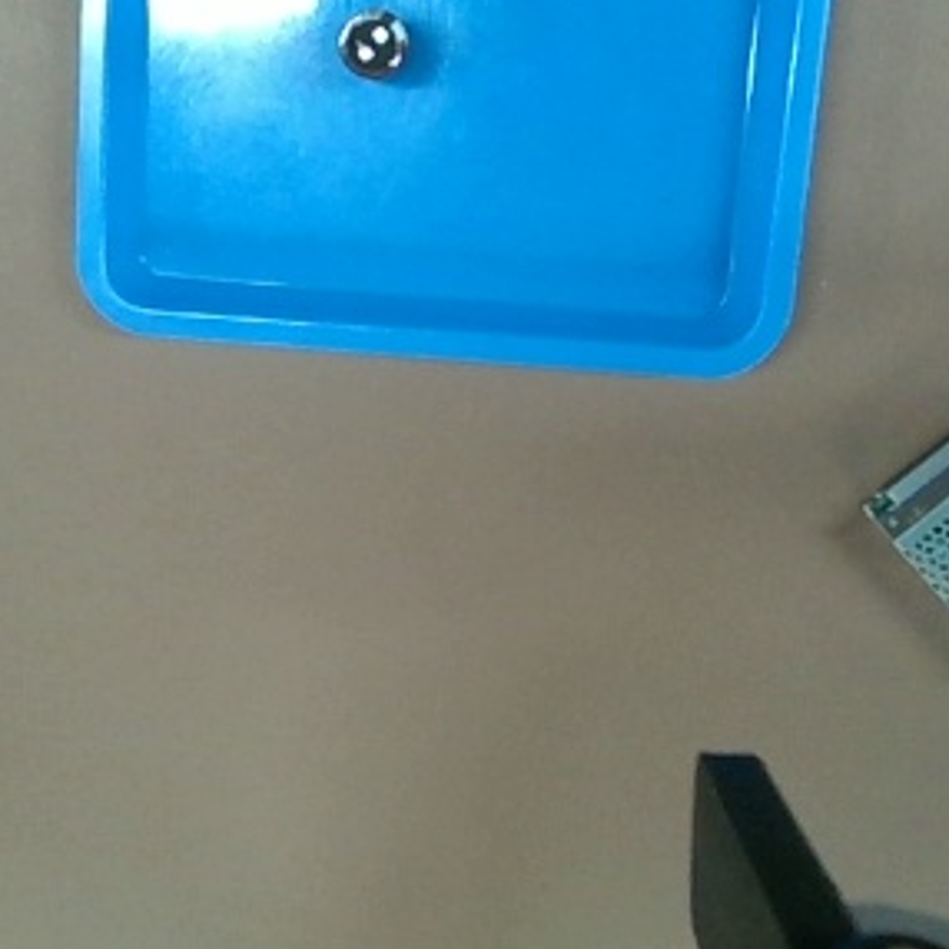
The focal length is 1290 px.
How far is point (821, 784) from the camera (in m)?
0.666
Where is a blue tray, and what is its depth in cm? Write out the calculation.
Location: (452, 300)
Edges: (82, 37), (821, 83)
Size in the image = sqrt((821 - 82)**2 + (83 - 37)**2) = 740 px
True size ~ 33.3 cm
Distance = focal length * true size / size in the image = 1290 * 33.3 / 740 = 58.0 cm
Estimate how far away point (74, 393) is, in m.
0.646
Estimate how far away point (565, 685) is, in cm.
66.3
